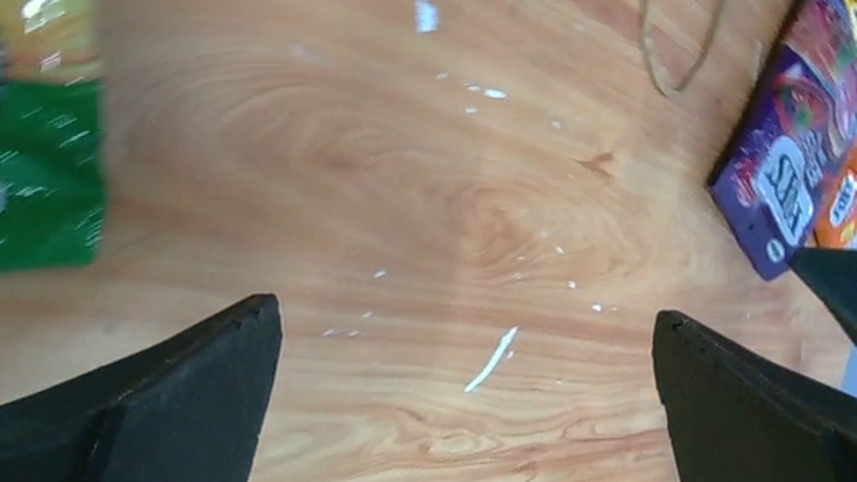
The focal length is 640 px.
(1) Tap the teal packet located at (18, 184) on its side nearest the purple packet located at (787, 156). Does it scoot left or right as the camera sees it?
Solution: left
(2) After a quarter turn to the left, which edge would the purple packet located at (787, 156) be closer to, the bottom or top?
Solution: top
